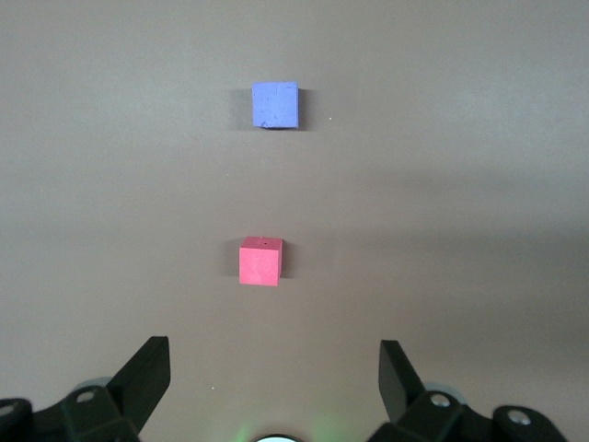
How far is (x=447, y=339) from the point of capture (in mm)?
625

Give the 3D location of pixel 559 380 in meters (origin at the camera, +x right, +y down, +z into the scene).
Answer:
(0.468, 0.278, 0.632)

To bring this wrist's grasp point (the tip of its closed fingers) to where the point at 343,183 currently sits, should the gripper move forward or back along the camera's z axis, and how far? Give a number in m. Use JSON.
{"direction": "forward", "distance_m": 0.404}

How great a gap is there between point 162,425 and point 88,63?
26.29 inches

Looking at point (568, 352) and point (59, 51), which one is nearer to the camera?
point (59, 51)

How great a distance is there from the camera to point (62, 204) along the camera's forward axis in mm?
599

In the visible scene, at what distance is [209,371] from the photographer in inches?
26.20

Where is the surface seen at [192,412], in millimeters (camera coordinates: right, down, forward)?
(-204, 365, 691)

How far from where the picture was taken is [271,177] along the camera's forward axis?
22.50 inches

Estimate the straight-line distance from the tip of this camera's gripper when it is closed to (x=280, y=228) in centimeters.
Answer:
43.1

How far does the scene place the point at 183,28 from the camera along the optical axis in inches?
20.64

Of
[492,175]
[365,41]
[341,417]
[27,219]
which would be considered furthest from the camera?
[341,417]

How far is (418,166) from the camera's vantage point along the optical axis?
1.825 feet

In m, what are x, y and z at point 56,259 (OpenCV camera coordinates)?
(-0.425, 0.060, 0.624)

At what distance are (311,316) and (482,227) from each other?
1.052 ft

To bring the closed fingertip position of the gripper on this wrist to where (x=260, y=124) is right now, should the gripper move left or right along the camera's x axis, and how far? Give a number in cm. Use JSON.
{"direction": "left", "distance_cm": 4.0}

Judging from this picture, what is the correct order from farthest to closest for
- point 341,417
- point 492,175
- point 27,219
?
point 341,417, point 27,219, point 492,175

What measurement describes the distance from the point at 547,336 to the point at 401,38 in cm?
55.3

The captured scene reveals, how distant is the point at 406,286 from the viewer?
1.984ft

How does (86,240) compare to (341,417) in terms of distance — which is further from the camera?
(341,417)

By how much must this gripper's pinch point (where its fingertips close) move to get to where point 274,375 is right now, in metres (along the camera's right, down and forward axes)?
(-0.032, 0.217, 0.496)

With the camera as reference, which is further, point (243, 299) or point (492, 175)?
point (243, 299)

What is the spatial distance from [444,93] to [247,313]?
0.48 meters

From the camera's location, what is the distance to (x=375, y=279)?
1.982 ft

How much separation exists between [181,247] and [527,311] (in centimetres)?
60.2

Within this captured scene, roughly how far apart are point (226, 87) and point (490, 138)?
409mm

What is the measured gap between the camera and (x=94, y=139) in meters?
0.57
